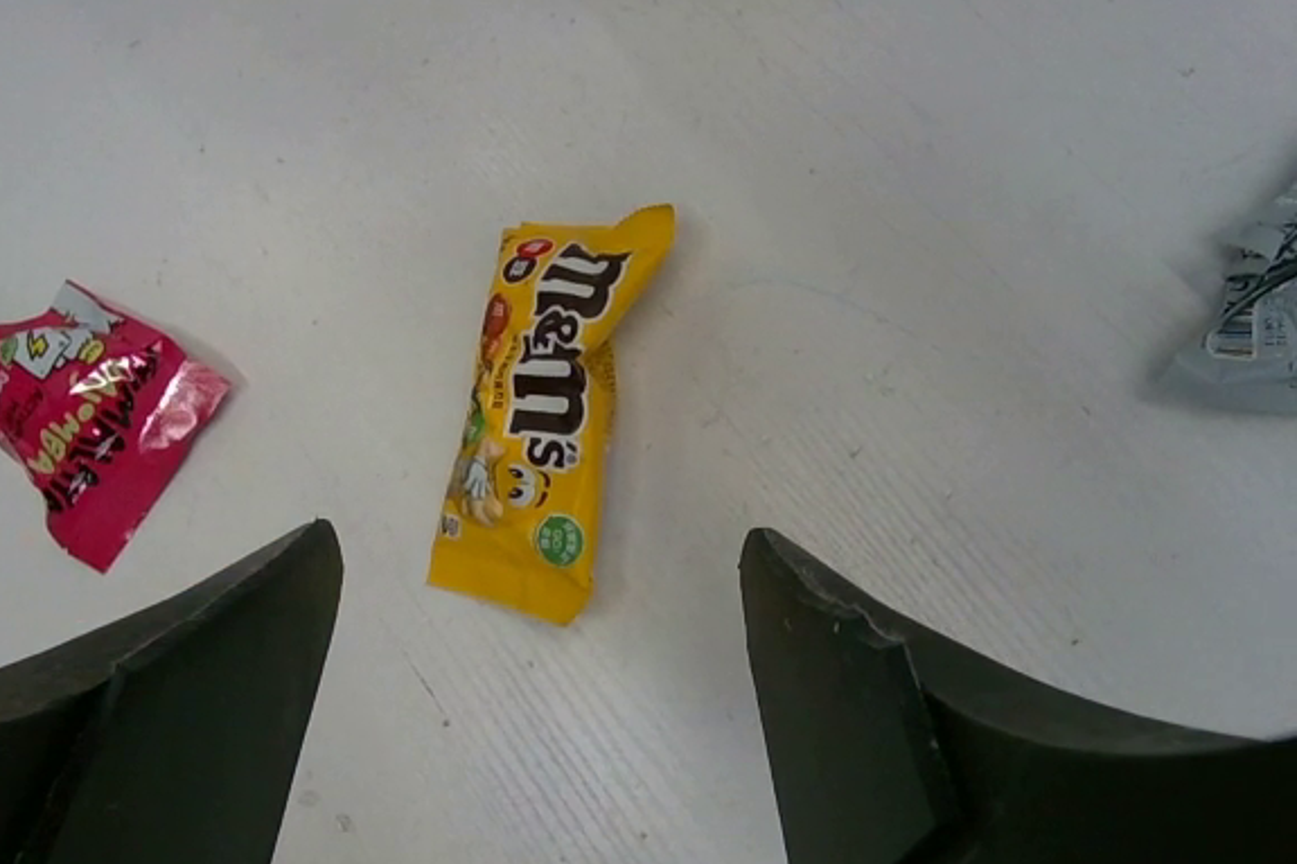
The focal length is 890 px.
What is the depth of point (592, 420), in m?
0.268
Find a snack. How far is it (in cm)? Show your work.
Pixel: (82, 391)
Opposite edges: (27, 474), (134, 318)
Size in the image = sqrt((134 - 27)^2 + (474 - 318)^2) = 189 px
Physical size ≈ 7.2 cm
Depth = focal length * physical size / size in the image = 890 * 7.2 / 189 = 33.9 cm
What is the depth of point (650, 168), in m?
0.310
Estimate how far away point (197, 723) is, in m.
0.094
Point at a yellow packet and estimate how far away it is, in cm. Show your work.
Pixel: (517, 538)
Opposite edges: (503, 604), (590, 228)
Size in the image = sqrt((590 - 503)^2 + (604 - 228)^2) = 386 px
Physical size ≈ 12.6 cm
Depth = focal length * physical size / size in the image = 890 * 12.6 / 386 = 29.1 cm
